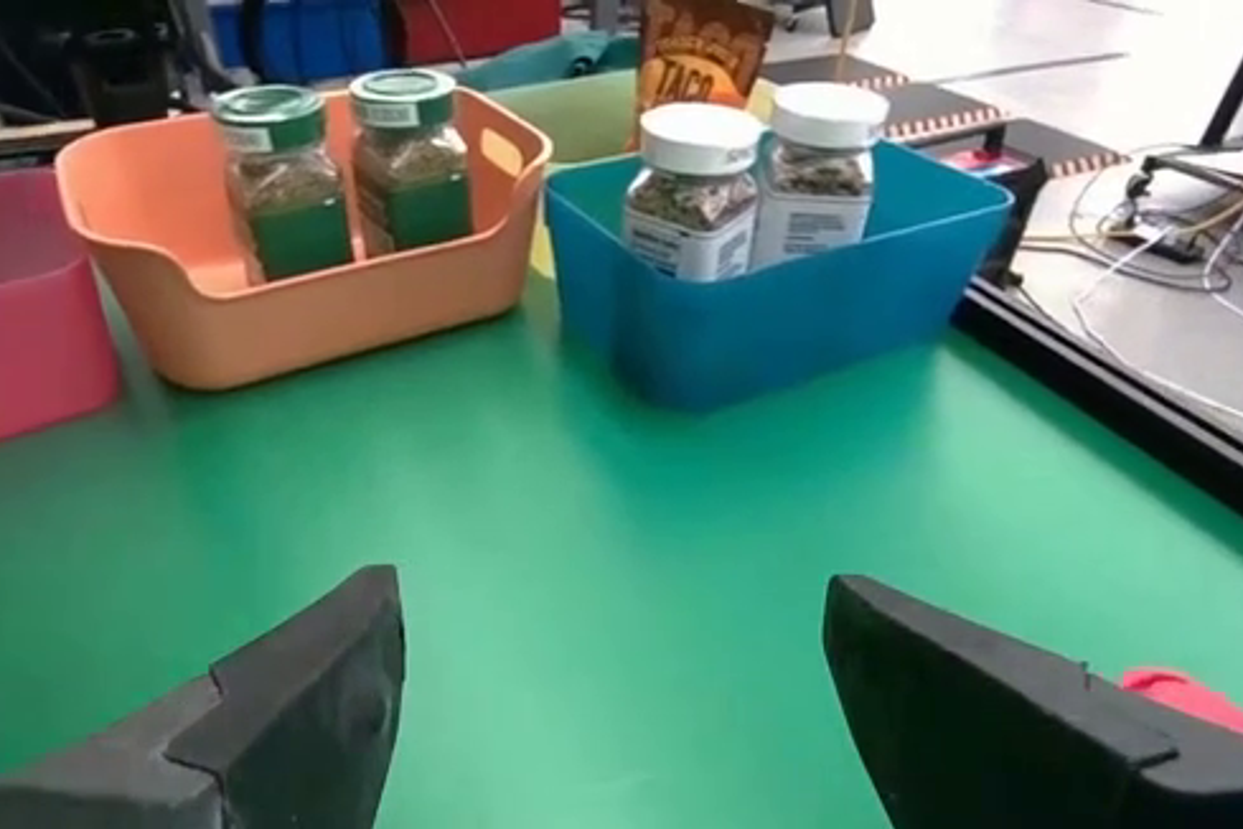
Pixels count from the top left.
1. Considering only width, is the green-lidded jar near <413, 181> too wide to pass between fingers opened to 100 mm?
No.
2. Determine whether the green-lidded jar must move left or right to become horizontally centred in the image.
Right.
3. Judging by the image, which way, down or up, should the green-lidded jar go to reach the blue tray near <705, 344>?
Down.
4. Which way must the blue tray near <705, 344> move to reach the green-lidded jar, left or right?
Left.
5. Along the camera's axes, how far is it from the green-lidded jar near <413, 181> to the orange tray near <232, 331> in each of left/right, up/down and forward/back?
Left 72 mm, down 66 mm, back 12 mm.
